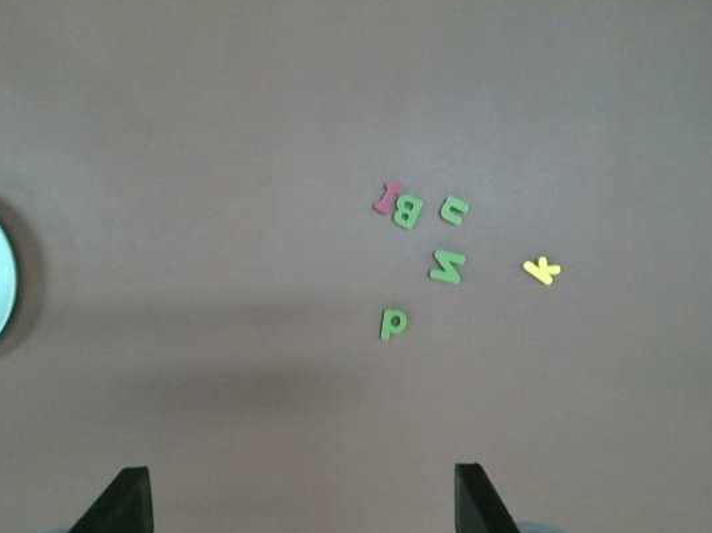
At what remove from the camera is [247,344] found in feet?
1.779

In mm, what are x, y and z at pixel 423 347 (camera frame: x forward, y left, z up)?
(542, -70, -85)

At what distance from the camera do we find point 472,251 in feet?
1.763

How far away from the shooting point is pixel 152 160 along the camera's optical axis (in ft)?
1.748

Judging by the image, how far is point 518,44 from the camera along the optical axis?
52.6 centimetres

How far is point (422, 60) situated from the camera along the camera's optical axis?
52.7cm

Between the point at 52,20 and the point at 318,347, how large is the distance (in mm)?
435

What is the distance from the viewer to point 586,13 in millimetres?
524

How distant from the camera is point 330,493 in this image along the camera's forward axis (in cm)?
55.1

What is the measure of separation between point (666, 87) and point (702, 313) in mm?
233

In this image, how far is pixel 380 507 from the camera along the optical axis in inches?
21.71

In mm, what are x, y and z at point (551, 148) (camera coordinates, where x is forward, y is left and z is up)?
(531, -197, 119)

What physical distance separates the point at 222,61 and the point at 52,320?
1.078ft

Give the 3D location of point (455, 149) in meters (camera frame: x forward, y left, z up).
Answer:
(0.532, -0.100, 0.118)

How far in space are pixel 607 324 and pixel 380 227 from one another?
0.256 meters

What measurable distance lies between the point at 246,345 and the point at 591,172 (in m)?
0.398

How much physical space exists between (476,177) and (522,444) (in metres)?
0.285

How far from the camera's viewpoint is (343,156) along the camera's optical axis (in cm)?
53.3
